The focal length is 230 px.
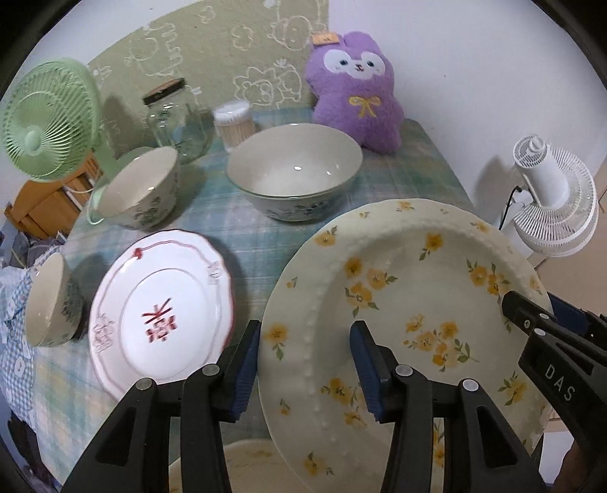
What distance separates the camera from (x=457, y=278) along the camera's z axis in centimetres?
14.0

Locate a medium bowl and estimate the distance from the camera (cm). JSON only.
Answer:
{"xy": [139, 189], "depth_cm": 24.9}

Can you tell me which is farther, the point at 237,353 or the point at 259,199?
the point at 259,199

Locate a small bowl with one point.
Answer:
(49, 299)

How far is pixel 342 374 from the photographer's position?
4.33 inches

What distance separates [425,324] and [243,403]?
0.380 ft

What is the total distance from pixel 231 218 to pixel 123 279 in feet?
0.473

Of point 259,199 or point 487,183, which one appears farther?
point 487,183

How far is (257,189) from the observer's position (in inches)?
8.82

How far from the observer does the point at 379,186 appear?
0.877 feet

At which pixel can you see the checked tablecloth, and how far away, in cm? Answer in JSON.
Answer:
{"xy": [242, 235], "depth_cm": 24.0}

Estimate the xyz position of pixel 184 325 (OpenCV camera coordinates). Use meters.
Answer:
(-0.110, 0.055, 0.187)

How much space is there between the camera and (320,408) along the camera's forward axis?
0.089m

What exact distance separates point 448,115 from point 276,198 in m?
0.466

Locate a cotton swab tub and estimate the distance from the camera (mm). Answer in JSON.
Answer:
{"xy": [233, 123], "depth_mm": 275}

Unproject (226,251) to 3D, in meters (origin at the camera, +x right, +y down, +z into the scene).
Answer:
(-0.082, -0.014, 0.231)

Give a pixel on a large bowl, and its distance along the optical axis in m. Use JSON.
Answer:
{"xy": [294, 178], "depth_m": 0.241}

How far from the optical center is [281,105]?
0.371 meters

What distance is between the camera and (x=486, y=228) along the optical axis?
137mm

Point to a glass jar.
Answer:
(176,121)

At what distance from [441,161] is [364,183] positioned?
0.501 feet

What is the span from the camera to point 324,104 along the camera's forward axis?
0.270 m
